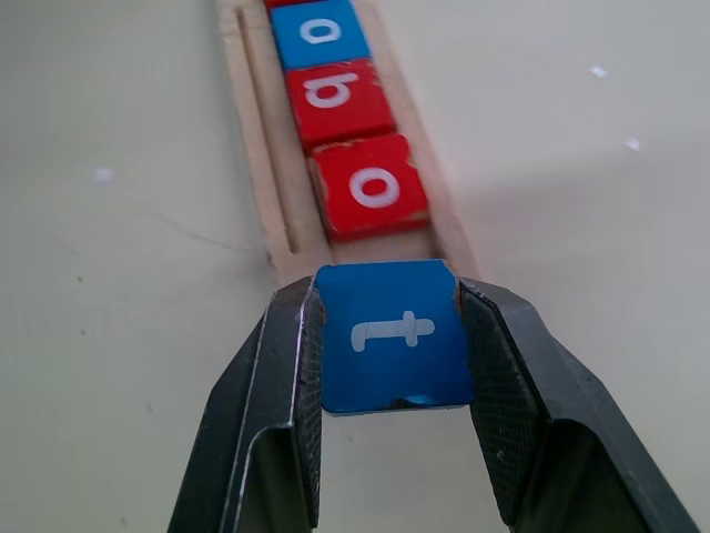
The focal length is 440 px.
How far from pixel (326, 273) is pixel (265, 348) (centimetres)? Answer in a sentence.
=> The actual distance between pixel (265, 348) and pixel (326, 273) is close to 3.4 cm.
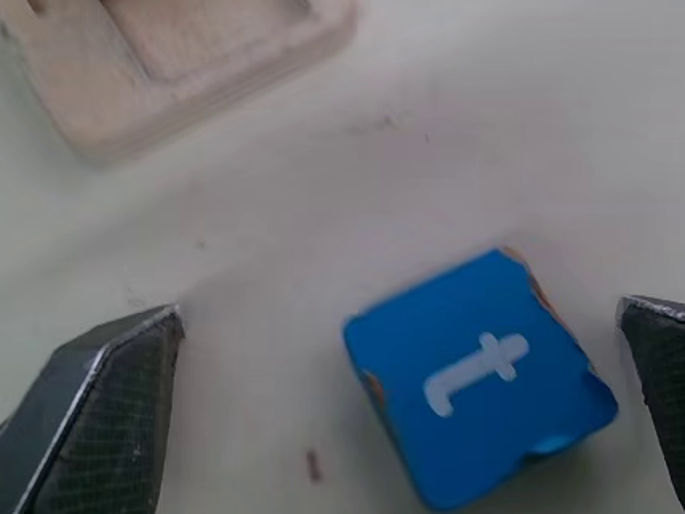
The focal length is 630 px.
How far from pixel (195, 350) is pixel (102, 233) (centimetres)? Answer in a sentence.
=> The actual distance between pixel (102, 233) and pixel (195, 350) is close to 2.7 cm.
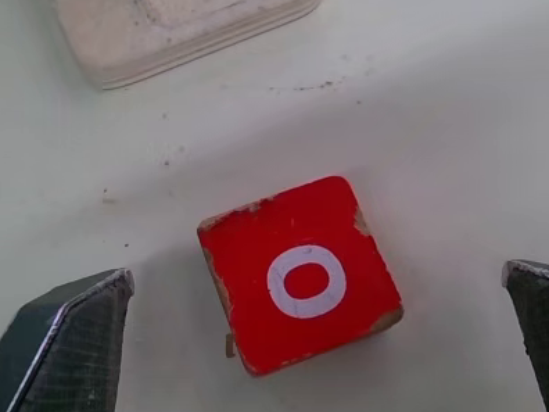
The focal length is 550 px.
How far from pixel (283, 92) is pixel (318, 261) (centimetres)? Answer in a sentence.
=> The actual distance between pixel (318, 261) and pixel (283, 92) is close to 4.6 cm.
